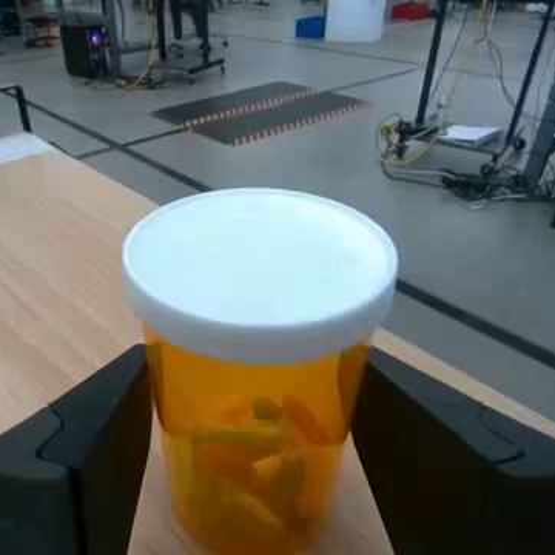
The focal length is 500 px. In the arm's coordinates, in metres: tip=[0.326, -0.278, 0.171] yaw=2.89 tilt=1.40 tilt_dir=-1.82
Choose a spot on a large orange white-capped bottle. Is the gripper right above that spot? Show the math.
Large orange white-capped bottle: pixel (259, 384)
Spot straight below the gripper: (253, 370)
Offset right in the picture ≈ -0.002 m
Offset up in the picture ≈ -0.022 m
Picture right, in the arm's axes = (cos(yaw), sin(yaw)) = (cos(2.89), sin(2.89)) = (-0.969, 0.249)
Picture up, in the arm's axes = (-sin(yaw), cos(yaw)) = (-0.249, -0.969)
Move = offset right × picture right + offset up × picture up = -0.002 × (-0.969, 0.249) + (-0.022) × (-0.249, -0.969) = (0.007, 0.021) m
Goal = tip + move = (0.326, -0.278) + (0.007, 0.021) = (0.333, -0.257) m
Distance to move = √(0.007² + 0.021²) = 0.022 m
Lined up (within 0.02 m)? 0.022 ≥ 0.02, so no
